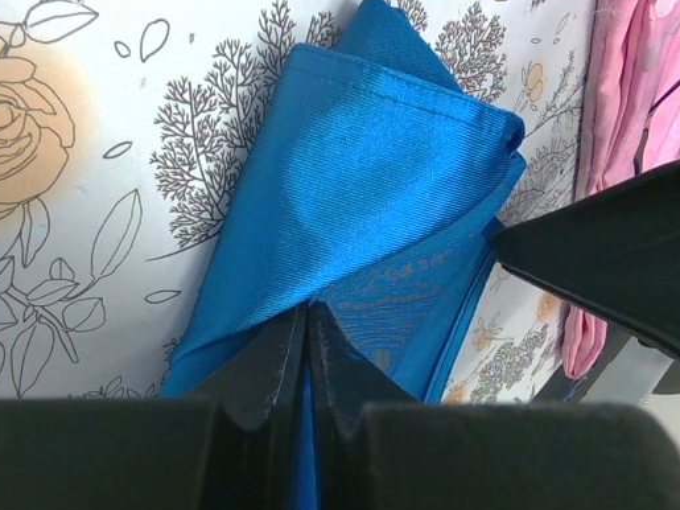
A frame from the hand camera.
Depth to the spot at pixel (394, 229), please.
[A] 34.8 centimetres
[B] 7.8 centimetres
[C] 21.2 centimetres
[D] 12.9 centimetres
[D]
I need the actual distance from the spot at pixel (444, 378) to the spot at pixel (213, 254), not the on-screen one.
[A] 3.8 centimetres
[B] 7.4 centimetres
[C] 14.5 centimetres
[C]
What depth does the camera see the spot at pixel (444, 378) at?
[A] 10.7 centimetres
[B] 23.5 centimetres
[B]
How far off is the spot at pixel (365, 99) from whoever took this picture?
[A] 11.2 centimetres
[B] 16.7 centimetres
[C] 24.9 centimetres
[A]
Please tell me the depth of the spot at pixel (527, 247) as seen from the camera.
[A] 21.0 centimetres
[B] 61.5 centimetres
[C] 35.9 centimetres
[A]
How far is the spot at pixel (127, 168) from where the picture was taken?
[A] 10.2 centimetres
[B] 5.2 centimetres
[A]
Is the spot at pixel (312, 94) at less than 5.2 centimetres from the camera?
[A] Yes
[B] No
[B]
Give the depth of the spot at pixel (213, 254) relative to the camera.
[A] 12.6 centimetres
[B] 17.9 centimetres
[A]
